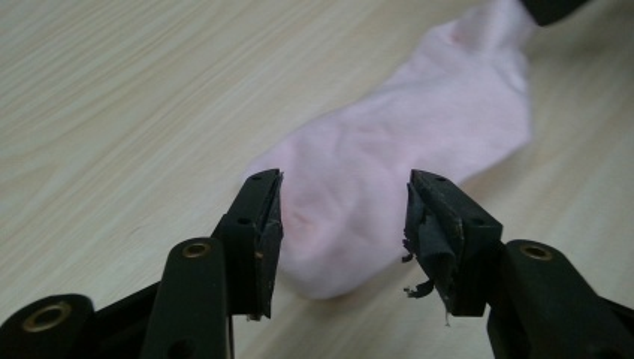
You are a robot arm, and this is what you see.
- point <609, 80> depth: 175 millimetres
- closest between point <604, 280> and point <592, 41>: point <604, 280>
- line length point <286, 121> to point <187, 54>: 78 millimetres
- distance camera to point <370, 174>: 143 millimetres
